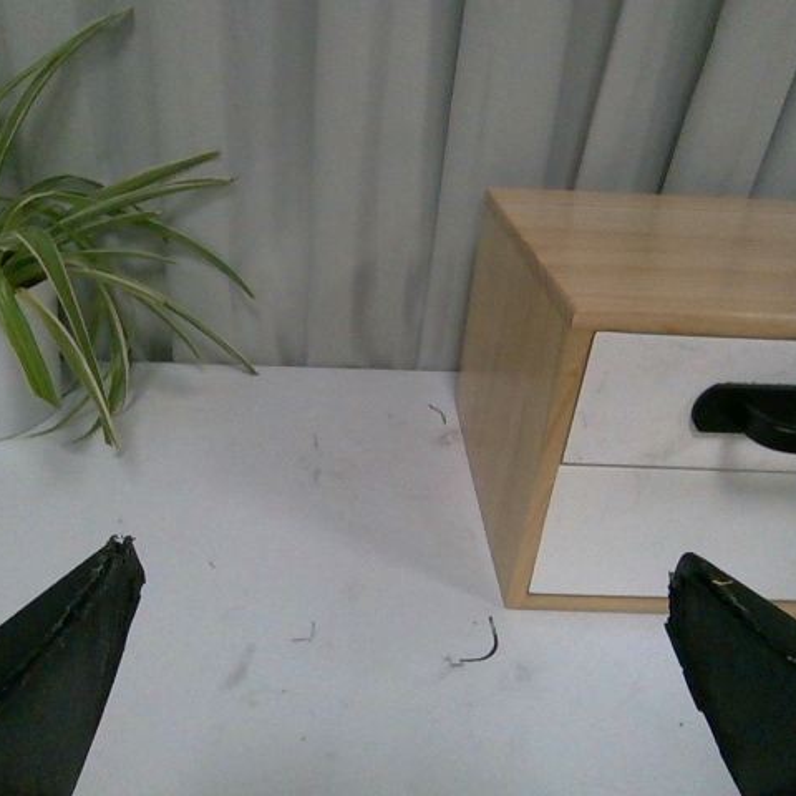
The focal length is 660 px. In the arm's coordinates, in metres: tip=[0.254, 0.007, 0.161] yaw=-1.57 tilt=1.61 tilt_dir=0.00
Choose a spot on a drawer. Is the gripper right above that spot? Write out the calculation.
Drawer: at (634, 398)
Where the gripper would land: below the image
Gap right in the image ≈ 0.150 m
Gap up in the image ≈ 0.221 m
Image right, in the arm's axes = (cos(yaw), sin(yaw)) = (cos(-1.57), sin(-1.57)) = (0.001, -1.000)
Image up, in the arm's axes = (-sin(yaw), cos(yaw)) = (1.000, 0.001)
Move = gap right × image right + gap up × image up = 0.150 × (0.001, -1.000) + 0.221 × (1.000, 0.001) = (0.221, -0.150) m
New position = tip + move = (0.254, 0.007) + (0.221, -0.150) = (0.475, -0.143) m
Distance to move = √(0.221² + (-0.150)²) = 0.267 m
Lined up (within 0.02 m)? 0.267 ≥ 0.02, so no
